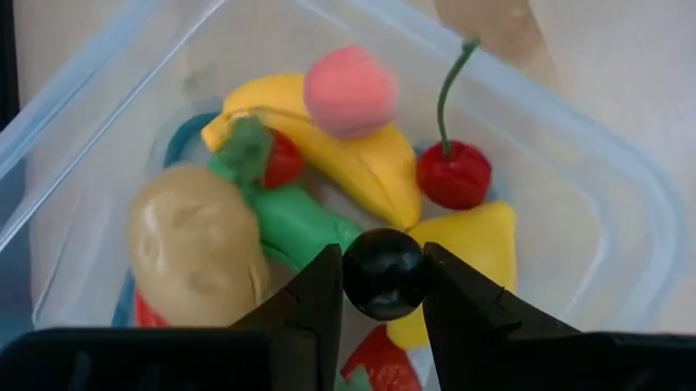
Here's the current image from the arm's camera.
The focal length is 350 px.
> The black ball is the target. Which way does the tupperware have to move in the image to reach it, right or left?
Right
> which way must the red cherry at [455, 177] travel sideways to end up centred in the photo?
Left
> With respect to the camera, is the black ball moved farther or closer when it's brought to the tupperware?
Farther
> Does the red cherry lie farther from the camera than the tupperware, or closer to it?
Closer
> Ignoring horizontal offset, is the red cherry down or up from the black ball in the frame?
Up
